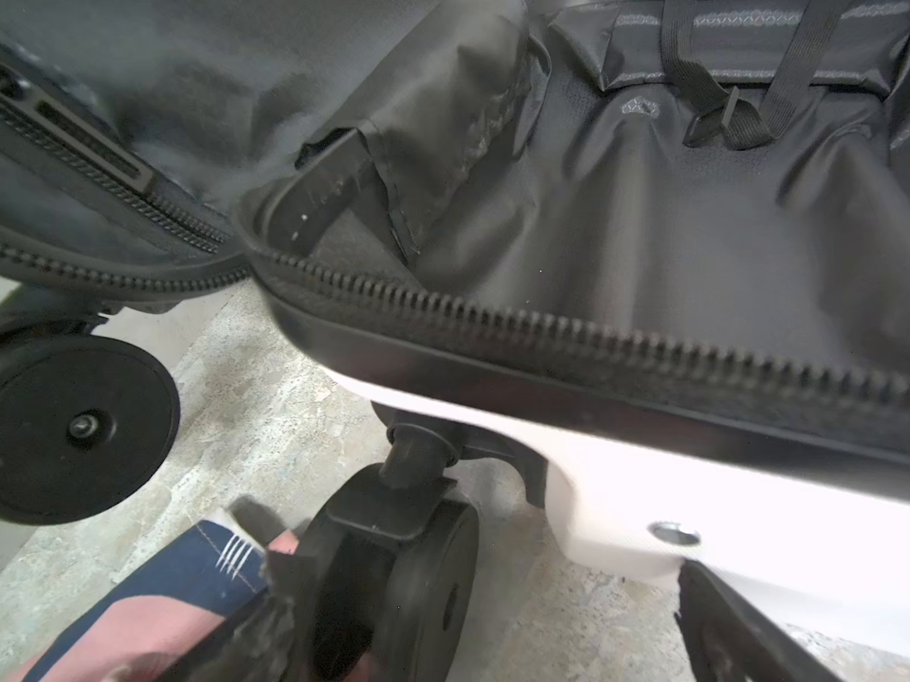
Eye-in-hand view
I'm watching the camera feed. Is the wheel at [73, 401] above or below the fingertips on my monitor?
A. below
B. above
B
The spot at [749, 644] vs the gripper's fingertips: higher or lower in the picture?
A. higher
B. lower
B
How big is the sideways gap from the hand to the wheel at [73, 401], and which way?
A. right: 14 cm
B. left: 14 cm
B
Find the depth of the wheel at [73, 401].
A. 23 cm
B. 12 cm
B
